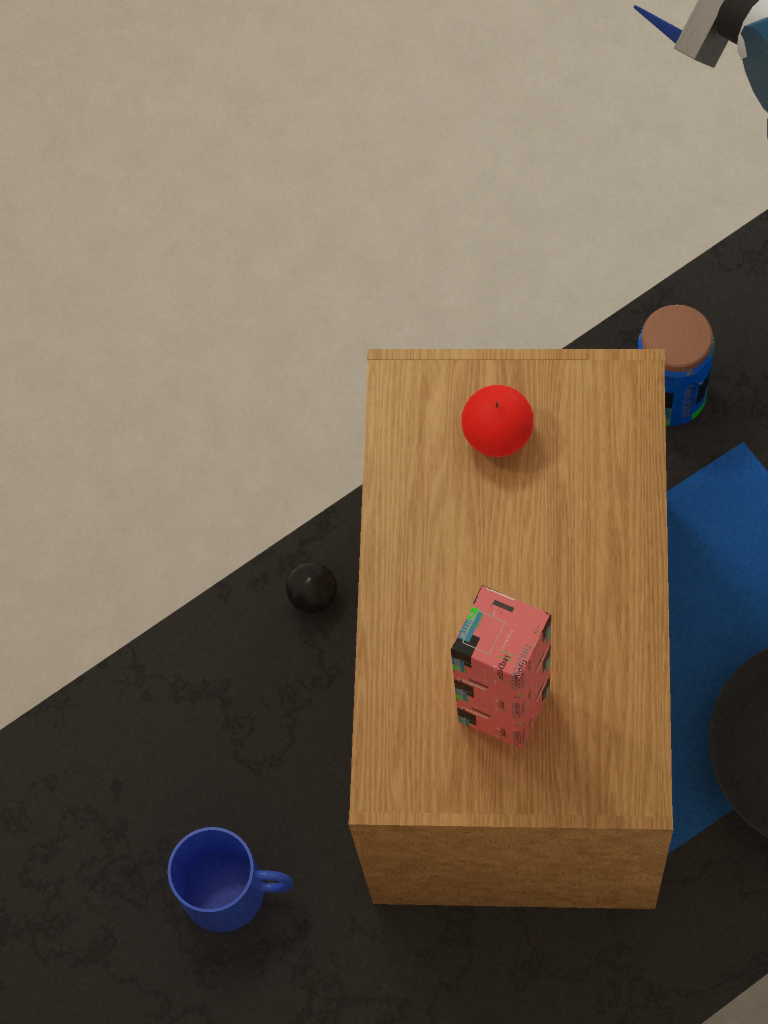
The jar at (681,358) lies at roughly 8 feet from the camera.
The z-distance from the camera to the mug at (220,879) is 8 feet.
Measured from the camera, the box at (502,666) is 6 feet away.
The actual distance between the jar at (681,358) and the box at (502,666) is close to 2 feet.
